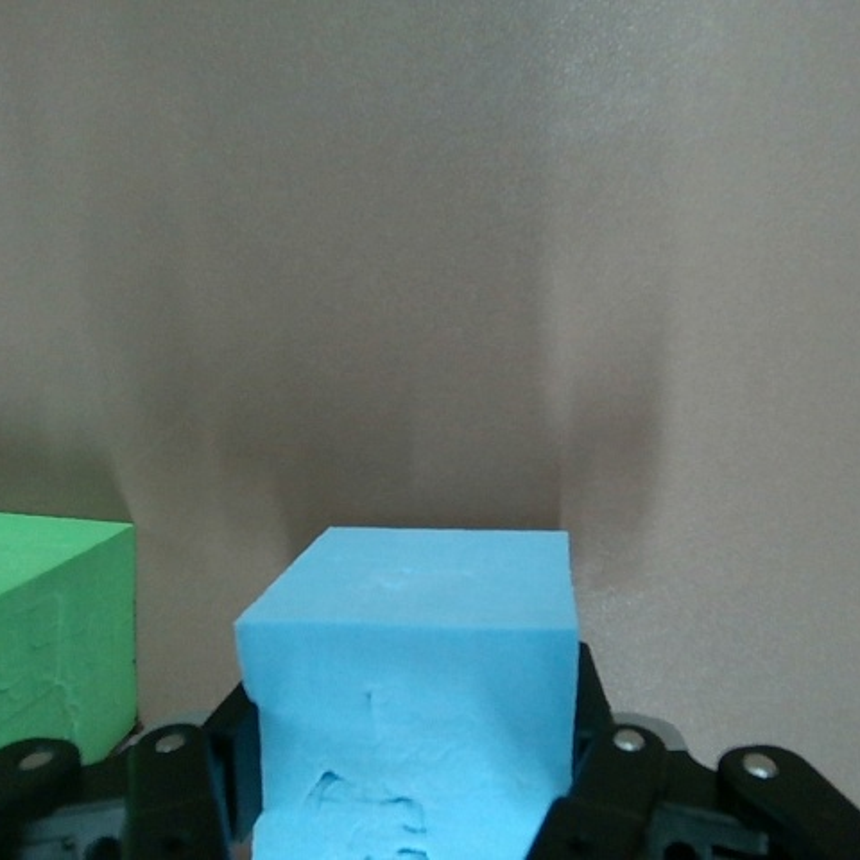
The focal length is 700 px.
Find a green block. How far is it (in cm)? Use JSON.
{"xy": [13, 608], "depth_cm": 14.3}
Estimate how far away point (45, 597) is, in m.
0.154
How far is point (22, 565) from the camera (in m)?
0.156
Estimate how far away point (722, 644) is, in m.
0.182
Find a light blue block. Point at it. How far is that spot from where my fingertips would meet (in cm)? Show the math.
Where the fingertips would meet: pixel (427, 700), depth ≈ 16.4 cm
Light blue block: pixel (407, 654), depth ≈ 12.1 cm
Ahead = object depth − fingertip depth = 12.1 − 16.4 = -4.3 cm
Right of the fingertips ≈ -0.1 cm
Down from the fingertips ≈ -2.4 cm
Straight-line distance = √(ahead² + right² + down²) = √((-4.3)² + (-0.1)² + (-2.4)²) = 4.9 cm
